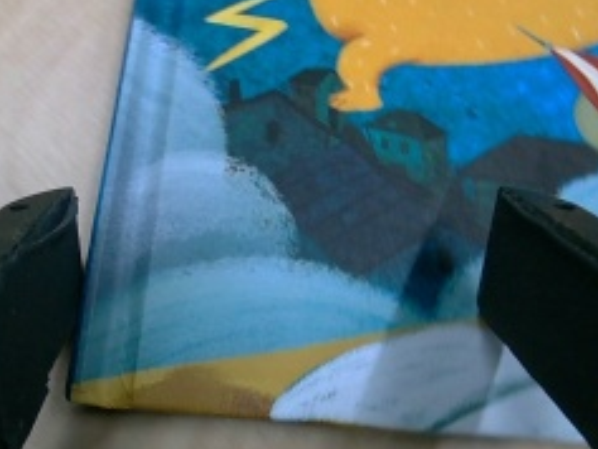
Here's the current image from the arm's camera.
Work out how far pixel [548, 34] is from the camera's viewpoint. Measure in centimetres. Digits only. Answer: 13.0
Work out how far pixel [425, 66] is from the camera's viewpoint. Measure in centimetres. Digits only. Answer: 11.8
Work out how far pixel [41, 59] is from the camera's viewpoint. Measure in centimetres. Digits only. Answer: 11.5
Work out how far pixel [46, 407] is from the camera's viewpoint. Measure in centimetres. Digits only. Answer: 9.3
